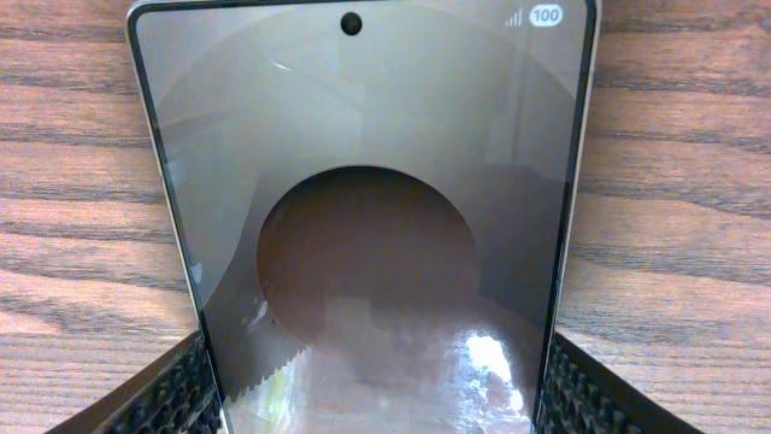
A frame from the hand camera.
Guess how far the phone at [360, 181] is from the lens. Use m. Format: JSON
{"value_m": 0.077}
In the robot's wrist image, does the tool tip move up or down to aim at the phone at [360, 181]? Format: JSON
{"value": "up"}
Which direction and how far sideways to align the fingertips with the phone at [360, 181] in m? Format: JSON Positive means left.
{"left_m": 0.004}
